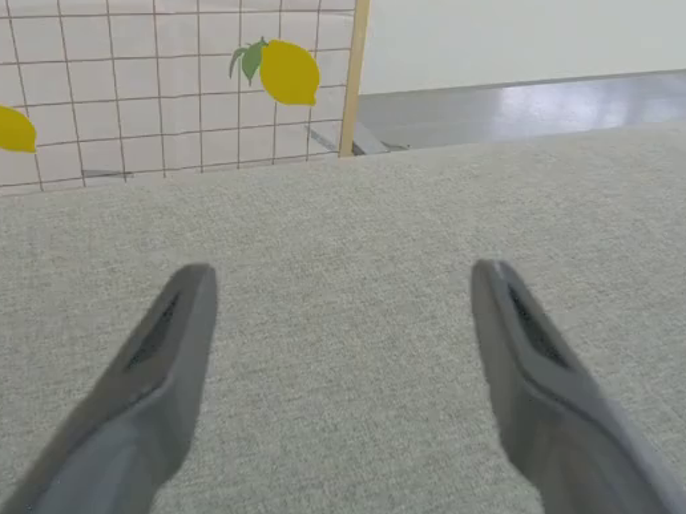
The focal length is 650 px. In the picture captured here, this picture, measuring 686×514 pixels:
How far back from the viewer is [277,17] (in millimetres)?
772

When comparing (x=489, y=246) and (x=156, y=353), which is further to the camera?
(x=489, y=246)

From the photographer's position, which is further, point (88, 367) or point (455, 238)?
point (455, 238)

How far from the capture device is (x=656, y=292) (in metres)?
0.257

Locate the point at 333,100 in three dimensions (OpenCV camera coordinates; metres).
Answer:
(-0.013, -0.213, 0.872)

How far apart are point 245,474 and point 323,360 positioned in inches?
1.88

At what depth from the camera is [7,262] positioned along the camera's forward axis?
236 mm

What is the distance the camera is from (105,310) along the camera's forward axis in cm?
21.7

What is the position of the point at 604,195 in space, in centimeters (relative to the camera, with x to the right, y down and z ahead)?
(12.8, -3.0, 32.2)

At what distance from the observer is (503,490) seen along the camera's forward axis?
17.5 centimetres

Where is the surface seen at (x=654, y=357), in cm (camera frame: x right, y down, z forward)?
(10.6, 3.4, 22.4)

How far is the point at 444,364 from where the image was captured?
0.211m

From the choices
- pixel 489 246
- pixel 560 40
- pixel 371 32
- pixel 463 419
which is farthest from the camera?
pixel 560 40

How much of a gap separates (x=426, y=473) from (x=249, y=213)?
0.143 meters

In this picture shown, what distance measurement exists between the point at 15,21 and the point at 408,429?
667 mm

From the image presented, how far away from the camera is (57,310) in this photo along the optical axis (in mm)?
215

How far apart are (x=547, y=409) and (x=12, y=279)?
207 millimetres

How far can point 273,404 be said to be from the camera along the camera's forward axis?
0.190 meters

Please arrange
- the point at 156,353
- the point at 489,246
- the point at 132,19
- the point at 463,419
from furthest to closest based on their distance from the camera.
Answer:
the point at 132,19, the point at 489,246, the point at 463,419, the point at 156,353

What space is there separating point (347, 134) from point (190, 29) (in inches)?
10.56

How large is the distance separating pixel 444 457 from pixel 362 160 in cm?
18.5

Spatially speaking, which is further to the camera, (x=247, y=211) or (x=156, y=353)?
(x=247, y=211)

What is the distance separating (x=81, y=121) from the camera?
2.480 ft
